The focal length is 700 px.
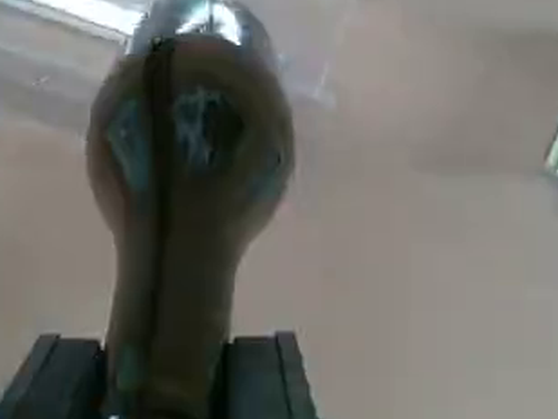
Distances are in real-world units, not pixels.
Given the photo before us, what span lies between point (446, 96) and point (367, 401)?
11.93 inches

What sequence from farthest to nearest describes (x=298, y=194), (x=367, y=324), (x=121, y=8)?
(x=367, y=324), (x=298, y=194), (x=121, y=8)

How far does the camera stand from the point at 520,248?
0.641 m

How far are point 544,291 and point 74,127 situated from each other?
440 mm

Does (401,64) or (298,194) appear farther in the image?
(298,194)

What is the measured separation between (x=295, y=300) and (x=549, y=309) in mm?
232

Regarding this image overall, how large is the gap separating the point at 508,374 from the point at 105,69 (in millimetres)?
467

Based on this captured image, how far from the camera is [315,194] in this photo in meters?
0.604

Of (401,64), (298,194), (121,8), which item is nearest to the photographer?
(121,8)

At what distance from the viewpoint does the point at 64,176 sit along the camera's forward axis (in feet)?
1.898

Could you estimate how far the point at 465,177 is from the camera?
0.610 metres

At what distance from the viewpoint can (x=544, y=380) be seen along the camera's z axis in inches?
27.57

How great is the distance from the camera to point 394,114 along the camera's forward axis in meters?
0.582

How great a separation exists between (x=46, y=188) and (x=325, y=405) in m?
0.335

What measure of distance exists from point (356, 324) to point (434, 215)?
0.123 meters

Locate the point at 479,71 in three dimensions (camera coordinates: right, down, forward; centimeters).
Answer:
(16.1, -11.2, 57.4)

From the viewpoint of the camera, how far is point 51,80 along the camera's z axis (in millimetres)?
545

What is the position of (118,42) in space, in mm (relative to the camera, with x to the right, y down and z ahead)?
(-128, -133, 539)

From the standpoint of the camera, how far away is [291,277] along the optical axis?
0.635m

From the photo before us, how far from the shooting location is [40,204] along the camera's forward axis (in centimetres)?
58.7

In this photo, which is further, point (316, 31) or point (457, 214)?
point (457, 214)

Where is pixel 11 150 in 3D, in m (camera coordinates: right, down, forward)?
(-0.224, -0.049, 0.566)

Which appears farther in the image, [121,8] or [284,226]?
[284,226]
